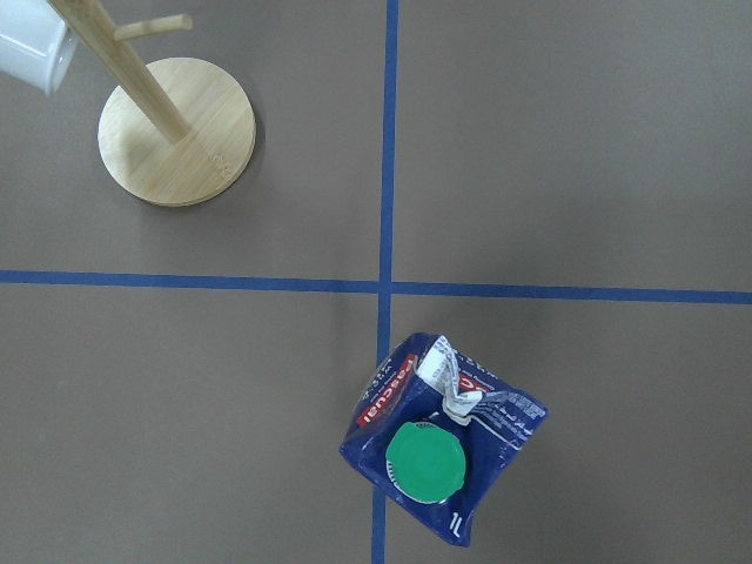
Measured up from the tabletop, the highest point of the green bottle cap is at 19.5 cm.
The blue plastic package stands 20.0 cm high.
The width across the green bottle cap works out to 3.3 cm.
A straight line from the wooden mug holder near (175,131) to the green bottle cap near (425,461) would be 32.6 cm long.
